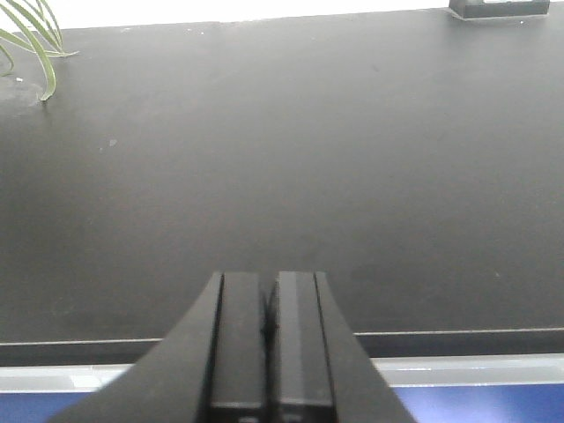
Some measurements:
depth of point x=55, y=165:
42.7 cm.
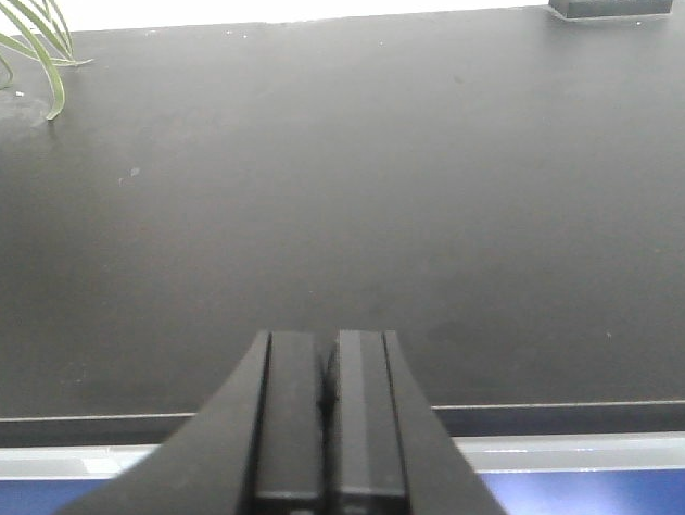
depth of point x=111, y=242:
37.0 cm.
